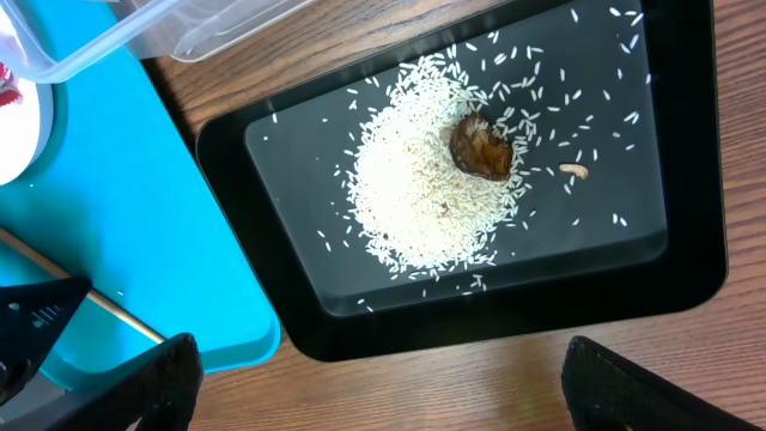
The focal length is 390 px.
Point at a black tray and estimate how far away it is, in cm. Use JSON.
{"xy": [693, 250], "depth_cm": 22.6}
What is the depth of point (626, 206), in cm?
23.9
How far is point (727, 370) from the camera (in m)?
0.271
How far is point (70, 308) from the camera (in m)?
0.322
